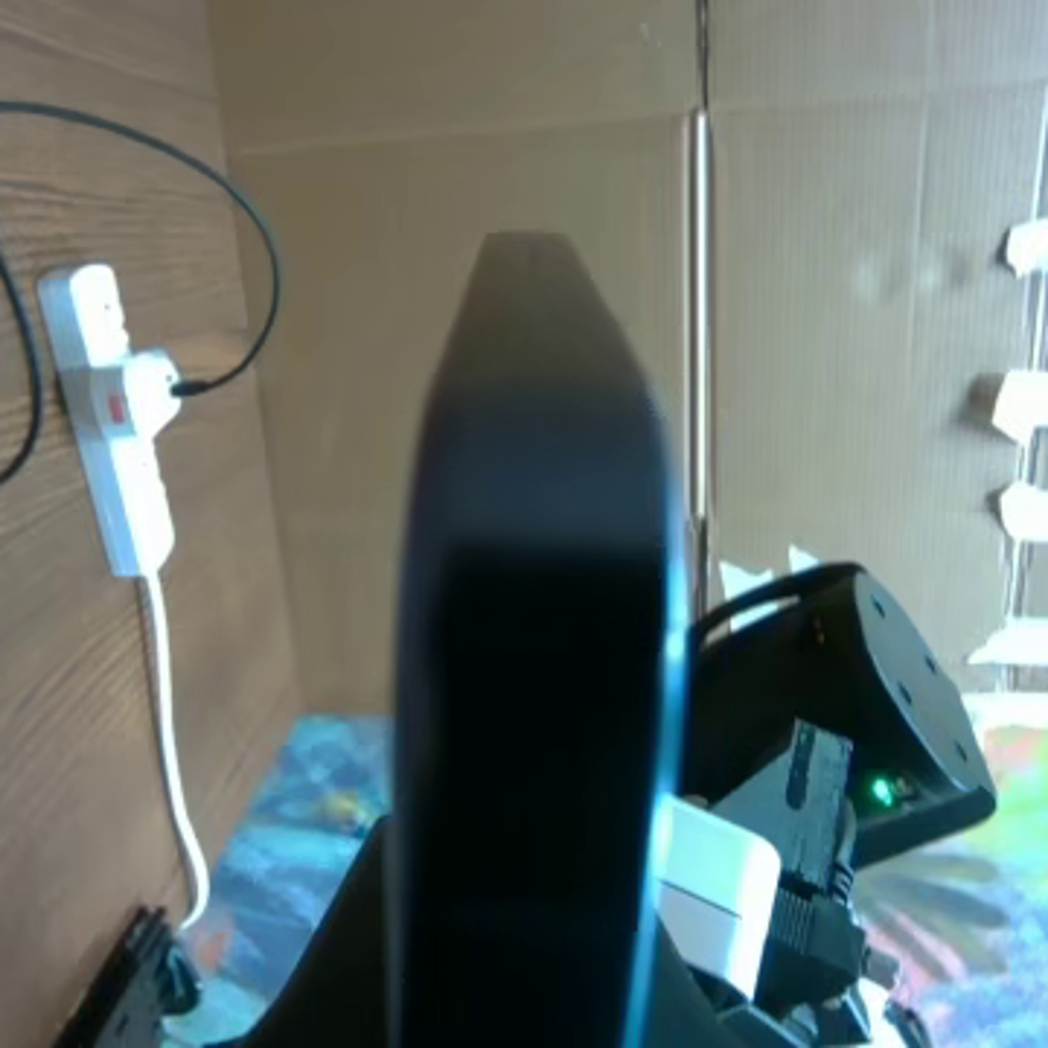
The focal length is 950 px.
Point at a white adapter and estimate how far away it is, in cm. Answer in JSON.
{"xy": [117, 379], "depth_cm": 58.0}
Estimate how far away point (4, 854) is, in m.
0.520
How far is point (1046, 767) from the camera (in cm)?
101.0
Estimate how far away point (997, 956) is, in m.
1.095
